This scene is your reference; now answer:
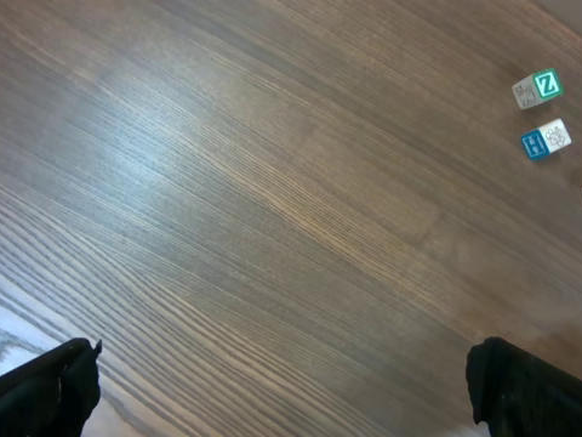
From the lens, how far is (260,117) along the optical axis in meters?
0.41

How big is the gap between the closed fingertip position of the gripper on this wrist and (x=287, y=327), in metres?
0.30

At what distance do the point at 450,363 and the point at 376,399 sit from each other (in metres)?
0.09

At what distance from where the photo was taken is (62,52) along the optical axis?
39.0 cm

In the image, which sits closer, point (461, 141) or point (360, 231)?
point (360, 231)

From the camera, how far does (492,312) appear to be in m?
0.42

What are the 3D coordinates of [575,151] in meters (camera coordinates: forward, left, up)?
(0.461, -0.335, 0.079)

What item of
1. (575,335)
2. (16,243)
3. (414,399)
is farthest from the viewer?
(575,335)

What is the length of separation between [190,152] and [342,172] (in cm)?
15.7

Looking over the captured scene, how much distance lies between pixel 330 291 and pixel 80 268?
0.24m

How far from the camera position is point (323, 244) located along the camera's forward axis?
1.328 feet

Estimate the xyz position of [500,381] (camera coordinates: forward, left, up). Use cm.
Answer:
(8.7, -4.7, -3.6)

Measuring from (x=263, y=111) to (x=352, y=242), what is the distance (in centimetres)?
16.5

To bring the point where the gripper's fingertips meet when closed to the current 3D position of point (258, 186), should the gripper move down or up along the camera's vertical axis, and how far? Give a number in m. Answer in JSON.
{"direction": "up", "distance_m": 0.067}

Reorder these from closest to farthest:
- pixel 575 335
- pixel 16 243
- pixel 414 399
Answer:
pixel 16 243
pixel 414 399
pixel 575 335

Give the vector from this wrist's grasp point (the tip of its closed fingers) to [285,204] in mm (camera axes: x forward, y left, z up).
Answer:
(309, 4, 48)

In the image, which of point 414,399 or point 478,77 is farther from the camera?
point 478,77

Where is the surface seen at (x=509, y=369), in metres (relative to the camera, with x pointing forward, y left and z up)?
(0.083, -0.047, -0.032)

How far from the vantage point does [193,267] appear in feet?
1.26

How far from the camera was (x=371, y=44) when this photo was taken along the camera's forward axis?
43.8 centimetres

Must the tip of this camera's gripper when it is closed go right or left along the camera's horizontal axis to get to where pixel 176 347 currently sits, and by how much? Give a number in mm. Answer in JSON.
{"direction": "left", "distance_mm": 108}

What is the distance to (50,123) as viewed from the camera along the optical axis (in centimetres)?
38.1

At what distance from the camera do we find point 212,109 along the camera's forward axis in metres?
0.41

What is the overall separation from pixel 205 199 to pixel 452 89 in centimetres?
30.3

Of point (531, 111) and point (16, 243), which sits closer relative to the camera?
point (16, 243)

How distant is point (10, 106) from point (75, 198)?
0.364ft

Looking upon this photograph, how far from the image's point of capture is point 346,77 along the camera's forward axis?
43.0 cm
